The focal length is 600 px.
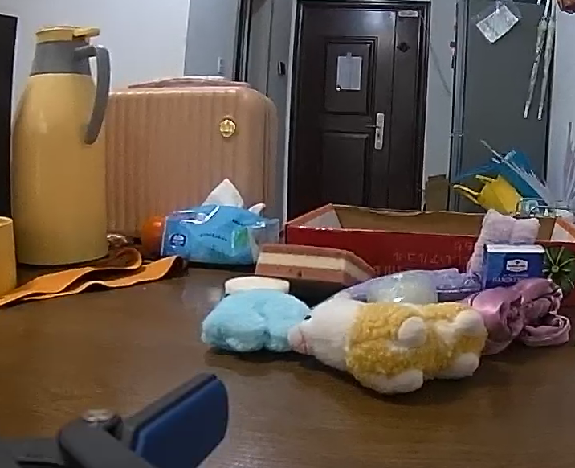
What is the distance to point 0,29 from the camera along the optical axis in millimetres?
691

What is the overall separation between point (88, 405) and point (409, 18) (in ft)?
16.637

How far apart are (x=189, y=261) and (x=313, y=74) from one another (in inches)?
181.41

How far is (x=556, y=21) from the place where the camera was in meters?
2.969

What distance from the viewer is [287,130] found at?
5250 millimetres

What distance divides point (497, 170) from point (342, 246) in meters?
2.592

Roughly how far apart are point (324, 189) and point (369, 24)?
4.931ft

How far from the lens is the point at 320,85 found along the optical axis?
5.151m

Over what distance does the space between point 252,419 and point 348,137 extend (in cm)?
492.1

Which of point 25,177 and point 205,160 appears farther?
point 205,160

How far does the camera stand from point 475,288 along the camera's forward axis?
53.4cm

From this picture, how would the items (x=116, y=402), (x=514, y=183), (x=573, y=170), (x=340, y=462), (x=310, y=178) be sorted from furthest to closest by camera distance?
(x=310, y=178), (x=514, y=183), (x=573, y=170), (x=116, y=402), (x=340, y=462)

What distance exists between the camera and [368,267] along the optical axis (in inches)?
22.94

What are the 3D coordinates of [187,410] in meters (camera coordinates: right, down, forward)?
(-0.022, 0.035, 0.118)

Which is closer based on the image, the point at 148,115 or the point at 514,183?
the point at 148,115

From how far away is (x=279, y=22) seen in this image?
478.5cm

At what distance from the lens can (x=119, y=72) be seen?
318.2 cm

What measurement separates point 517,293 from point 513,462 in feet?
0.614

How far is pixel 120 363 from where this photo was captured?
438 mm

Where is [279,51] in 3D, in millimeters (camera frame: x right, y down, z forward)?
(-111, -1522, 4907)

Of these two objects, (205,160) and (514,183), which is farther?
(514,183)

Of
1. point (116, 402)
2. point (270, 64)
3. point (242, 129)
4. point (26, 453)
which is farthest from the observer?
point (270, 64)

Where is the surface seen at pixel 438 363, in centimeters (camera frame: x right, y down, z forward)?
(9.8, 8.6, 38.1)
